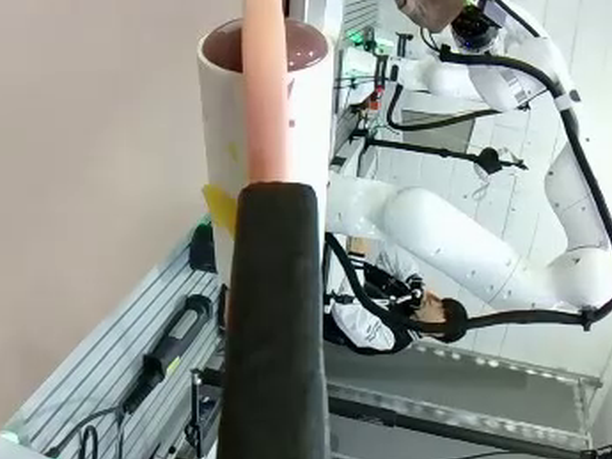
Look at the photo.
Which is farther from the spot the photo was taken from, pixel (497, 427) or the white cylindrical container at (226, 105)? That's pixel (497, 427).
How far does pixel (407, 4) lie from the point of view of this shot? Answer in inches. About 36.2 inches.
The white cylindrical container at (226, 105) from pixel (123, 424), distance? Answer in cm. Around 75.3 centimeters.
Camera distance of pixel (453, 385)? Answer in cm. 421.5 centimeters, roughly.
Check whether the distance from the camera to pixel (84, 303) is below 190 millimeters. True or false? false
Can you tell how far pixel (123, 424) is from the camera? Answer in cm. Looks like 83.5 centimeters.
